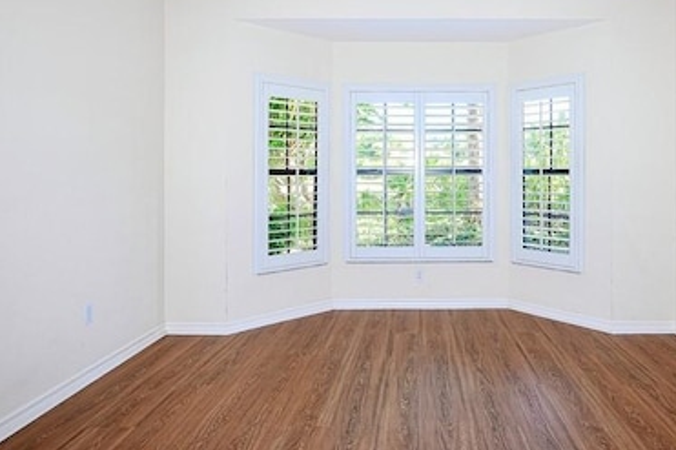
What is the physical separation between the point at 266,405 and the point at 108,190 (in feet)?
5.41

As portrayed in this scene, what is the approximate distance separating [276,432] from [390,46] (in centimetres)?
301

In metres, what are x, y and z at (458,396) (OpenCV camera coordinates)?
(0.67, 0.91, 2.42)

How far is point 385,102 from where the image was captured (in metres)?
3.84

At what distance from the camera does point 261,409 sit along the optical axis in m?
2.53

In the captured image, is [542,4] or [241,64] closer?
[542,4]

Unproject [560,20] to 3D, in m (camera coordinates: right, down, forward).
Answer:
(1.70, -1.57, 2.95)

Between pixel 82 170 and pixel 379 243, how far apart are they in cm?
218

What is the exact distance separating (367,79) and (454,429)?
2838 mm

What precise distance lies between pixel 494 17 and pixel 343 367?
2.69 meters

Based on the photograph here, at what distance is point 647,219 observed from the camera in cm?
294

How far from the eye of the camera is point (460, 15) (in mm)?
3082

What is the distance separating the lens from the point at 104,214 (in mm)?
3105

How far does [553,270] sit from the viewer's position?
3.43 metres

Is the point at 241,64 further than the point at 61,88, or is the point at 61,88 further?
the point at 241,64

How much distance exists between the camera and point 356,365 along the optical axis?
294 centimetres

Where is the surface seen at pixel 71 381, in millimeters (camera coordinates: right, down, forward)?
(-1373, 816, 2930)

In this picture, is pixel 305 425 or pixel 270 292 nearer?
pixel 305 425

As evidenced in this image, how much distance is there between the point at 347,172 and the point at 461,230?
1151mm

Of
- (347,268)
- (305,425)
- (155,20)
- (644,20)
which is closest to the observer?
(305,425)

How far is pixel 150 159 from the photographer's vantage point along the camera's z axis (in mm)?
3502

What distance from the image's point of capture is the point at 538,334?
125 inches

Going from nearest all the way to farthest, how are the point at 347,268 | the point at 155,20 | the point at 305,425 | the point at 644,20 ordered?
1. the point at 305,425
2. the point at 644,20
3. the point at 155,20
4. the point at 347,268
